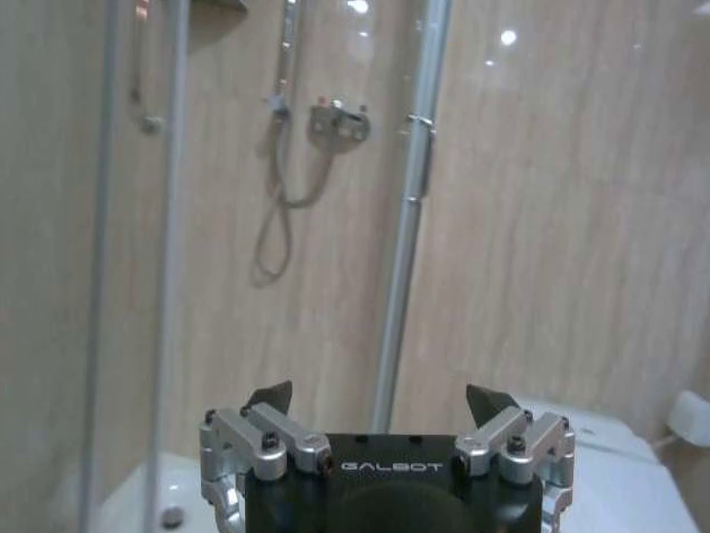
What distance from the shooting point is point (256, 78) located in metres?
1.290

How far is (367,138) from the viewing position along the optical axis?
1.285 meters

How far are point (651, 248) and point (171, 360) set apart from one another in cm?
172.3

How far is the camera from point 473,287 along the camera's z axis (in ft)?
4.281

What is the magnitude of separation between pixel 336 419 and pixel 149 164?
98.9 cm

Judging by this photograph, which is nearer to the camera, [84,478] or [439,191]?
[84,478]

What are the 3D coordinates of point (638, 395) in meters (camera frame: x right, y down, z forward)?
(1.018, 0.348, 1.289)

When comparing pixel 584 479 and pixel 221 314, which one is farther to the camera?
pixel 221 314

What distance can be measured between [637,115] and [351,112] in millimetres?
974

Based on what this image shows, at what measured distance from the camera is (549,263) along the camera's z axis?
4.211 feet

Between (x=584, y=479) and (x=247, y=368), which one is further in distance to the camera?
(x=247, y=368)

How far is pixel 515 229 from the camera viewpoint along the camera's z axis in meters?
1.284

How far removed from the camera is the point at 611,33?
48.06 inches

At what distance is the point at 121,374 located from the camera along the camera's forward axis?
0.568 metres

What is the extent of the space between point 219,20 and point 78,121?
34.99 inches

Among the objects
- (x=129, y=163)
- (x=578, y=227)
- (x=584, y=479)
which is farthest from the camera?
(x=578, y=227)

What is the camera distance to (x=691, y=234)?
4.074ft

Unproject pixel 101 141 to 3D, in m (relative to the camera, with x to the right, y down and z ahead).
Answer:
(-0.363, -0.134, 0.534)

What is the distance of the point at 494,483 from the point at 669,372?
5.191 feet

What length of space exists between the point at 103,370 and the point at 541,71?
53.97 inches

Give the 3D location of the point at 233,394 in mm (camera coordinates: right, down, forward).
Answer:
(-450, 356, 1372)

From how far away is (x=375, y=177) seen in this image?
1291 millimetres

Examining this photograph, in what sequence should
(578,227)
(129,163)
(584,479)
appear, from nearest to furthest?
(129,163) < (584,479) < (578,227)
